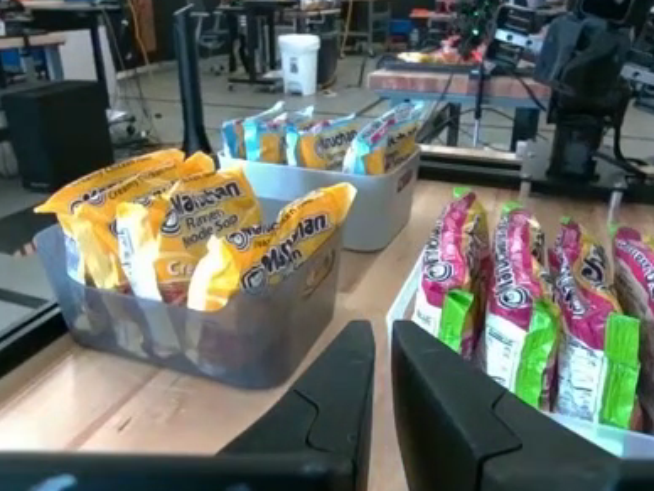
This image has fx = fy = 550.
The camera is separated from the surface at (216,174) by 417 millimetres.
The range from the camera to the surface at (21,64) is 3751 millimetres.
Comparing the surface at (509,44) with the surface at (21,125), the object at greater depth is the surface at (21,125).
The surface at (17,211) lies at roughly 3036 millimetres from the camera.
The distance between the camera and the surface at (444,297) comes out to 255 millimetres.
